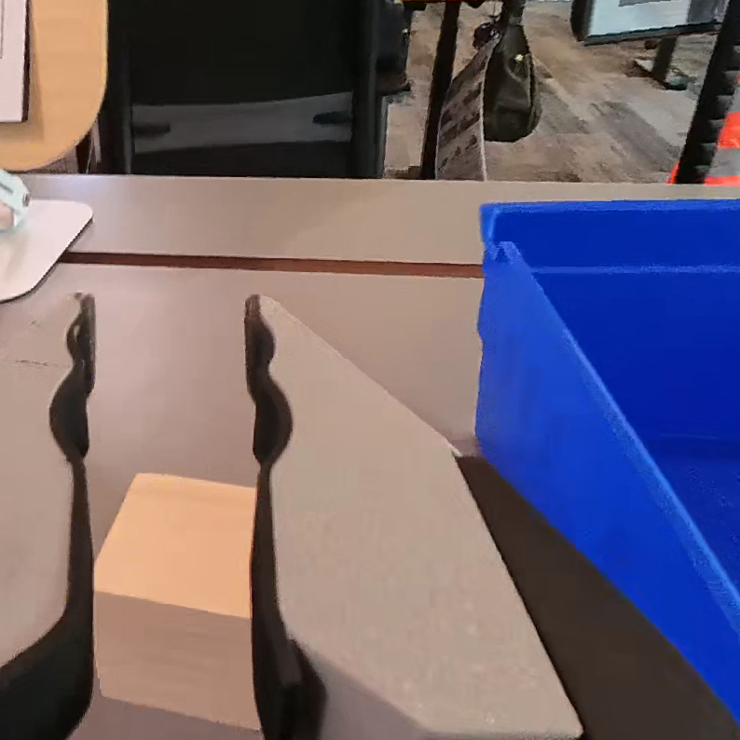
**Question:** What is the direct line distance between the blue bin at pixel <732, 399> and the pale cube at pixel <175, 593>? Give it in metres. Number only.
**Answer:** 0.259

**Question:** i need the depth for the pale cube at pixel <175, 593>
Give it in metres. Number only.
**Answer:** 0.196

**Question:** How far away from the viewer does the spot at <96, 702> sit? Give it in metres. Number only.
**Answer:** 0.219

**Question:** Quick check: how far is the spot at <347, 42> from the spot at <269, 443>? Give it in metres. Number only.
**Answer:** 1.396

**Question:** How much is the distance from the spot at <511, 402> to the spot at <284, 538>? Give it in metres. Number only.
**Answer:** 0.215

**Question:** is the spot at <217, 442> closer than 0.5 meters to the camera
Answer yes or no.
**Answer:** yes

**Question:** Distance of the blue bin at pixel <732, 399> from the lens? Give it in metres. Number only.
**Answer:** 0.362

